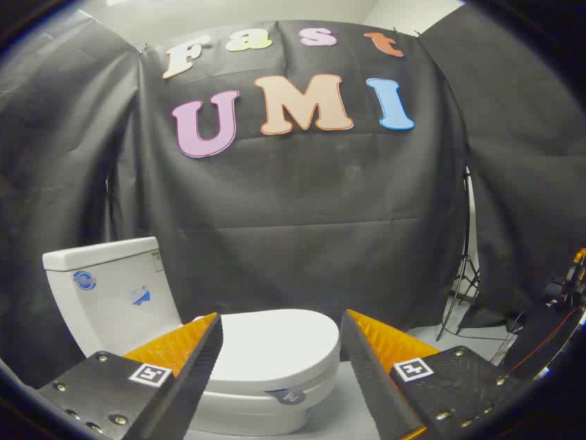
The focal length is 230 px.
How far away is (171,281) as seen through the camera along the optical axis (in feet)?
2.896

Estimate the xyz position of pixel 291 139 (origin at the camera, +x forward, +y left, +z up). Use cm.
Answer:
(82.7, 0.3, 35.4)

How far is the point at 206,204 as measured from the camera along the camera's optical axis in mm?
853

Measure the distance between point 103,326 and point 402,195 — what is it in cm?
102.5

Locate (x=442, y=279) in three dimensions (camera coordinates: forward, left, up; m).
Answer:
(0.833, -0.668, -0.294)

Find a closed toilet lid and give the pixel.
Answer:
(276, 347)

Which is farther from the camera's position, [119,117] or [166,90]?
[166,90]

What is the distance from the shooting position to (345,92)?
811mm

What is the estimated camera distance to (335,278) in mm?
830

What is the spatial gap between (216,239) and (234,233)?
80 millimetres

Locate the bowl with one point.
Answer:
(248, 413)

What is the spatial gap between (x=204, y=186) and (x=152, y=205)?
0.855 feet

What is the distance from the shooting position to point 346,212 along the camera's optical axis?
0.829m

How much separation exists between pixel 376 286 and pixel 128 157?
1207 millimetres

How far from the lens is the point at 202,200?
0.853 metres

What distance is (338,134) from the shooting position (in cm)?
82.0

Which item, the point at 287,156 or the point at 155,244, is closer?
the point at 155,244

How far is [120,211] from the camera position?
29.42 inches

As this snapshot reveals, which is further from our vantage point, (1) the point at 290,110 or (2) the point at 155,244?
(1) the point at 290,110

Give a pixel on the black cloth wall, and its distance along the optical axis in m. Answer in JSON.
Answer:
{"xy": [304, 207], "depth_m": 0.843}
